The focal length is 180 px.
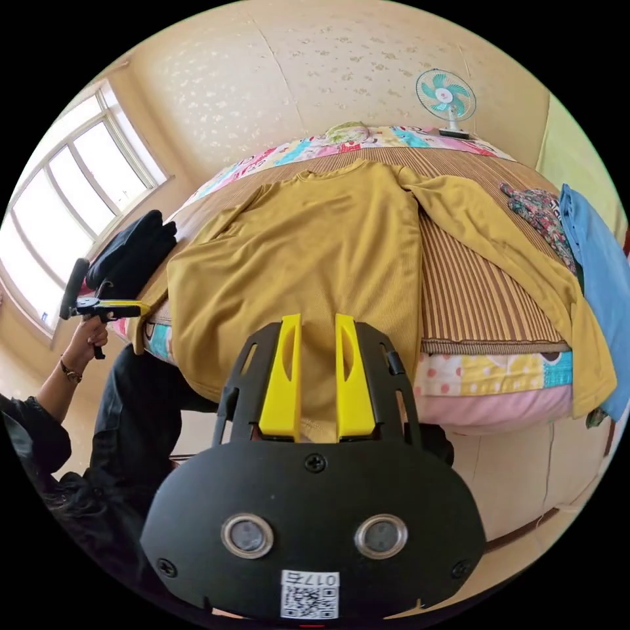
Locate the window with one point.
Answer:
(73, 197)

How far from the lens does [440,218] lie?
9.16 inches

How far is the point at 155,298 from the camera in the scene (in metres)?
0.39

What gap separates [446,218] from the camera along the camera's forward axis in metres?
0.23

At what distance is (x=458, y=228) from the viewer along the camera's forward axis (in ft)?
0.70

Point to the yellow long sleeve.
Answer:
(315, 243)

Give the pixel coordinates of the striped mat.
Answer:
(472, 296)

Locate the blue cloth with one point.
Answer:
(600, 276)

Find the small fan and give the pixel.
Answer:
[445,98]

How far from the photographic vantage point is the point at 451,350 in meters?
0.16
